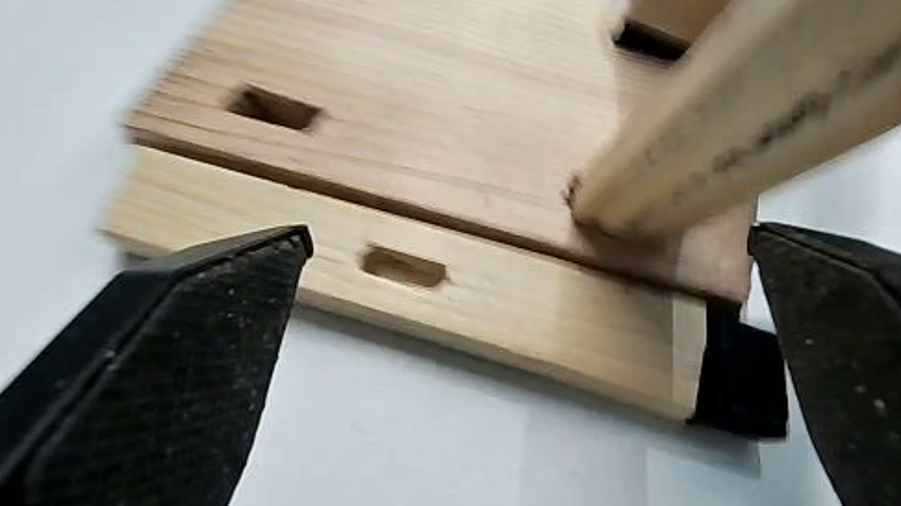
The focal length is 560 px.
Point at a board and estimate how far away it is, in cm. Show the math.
Pixel: (633, 343)
Endpoints: (438, 343), (471, 237)
Span in pixels = √((471 − 438)² + (343 − 237)²) = 111 px
Real span ≈ 3.5 cm
Depth = focal length × real span / span in pixels = 560 × 3.5 / 111 = 17.7 cm
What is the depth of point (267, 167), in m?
0.19
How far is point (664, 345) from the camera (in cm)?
17.7
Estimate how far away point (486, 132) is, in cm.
20.8
